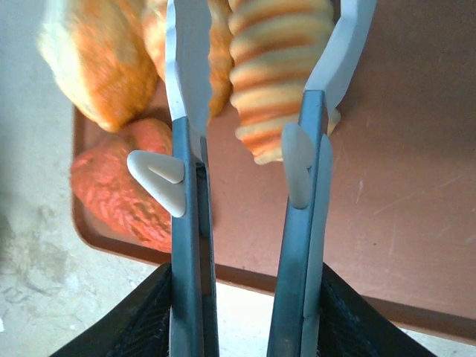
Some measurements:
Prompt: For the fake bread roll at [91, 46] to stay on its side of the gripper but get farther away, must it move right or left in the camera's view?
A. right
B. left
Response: B.

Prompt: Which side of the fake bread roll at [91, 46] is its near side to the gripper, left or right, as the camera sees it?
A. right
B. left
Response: A.

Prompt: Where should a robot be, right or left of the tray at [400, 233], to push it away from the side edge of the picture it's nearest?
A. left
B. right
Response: B.

